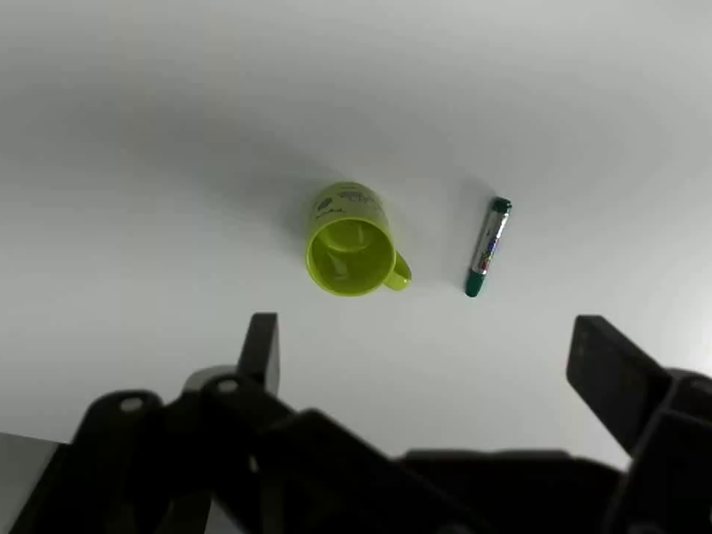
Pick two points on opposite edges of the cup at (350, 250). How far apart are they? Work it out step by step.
Real size ≈ 11.6 cm
Opposite edges: (324, 189), (368, 292)
Size in pixels = √((368 − 324)² + (292 − 189)²) = 112 px
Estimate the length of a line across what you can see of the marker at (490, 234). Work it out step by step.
Real size ≈ 12.0 cm
Opposite edges: (467, 295), (504, 198)
Size in pixels = √((504 − 467)² + (295 − 198)²) = 104 px
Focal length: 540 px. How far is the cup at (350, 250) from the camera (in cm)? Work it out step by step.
Distance from the camera = focal length × real size / size in pixels = 540 × 11.6 / 112 = 55.9 cm
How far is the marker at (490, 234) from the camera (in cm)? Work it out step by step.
Distance from the camera = focal length × real size / size in pixels = 540 × 12.0 / 104 = 62.3 cm
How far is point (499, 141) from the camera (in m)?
0.558
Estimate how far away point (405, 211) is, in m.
0.595
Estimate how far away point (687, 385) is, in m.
0.117
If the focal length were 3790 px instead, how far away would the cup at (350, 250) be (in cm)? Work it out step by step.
Distance from the camera = focal length × real size / size in pixels = 3790 × 11.6 / 112 = 392.5 cm
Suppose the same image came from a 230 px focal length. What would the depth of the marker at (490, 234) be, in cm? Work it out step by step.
Distance from the camera = focal length × real size / size in pixels = 230 × 12.0 / 104 = 26.5 cm
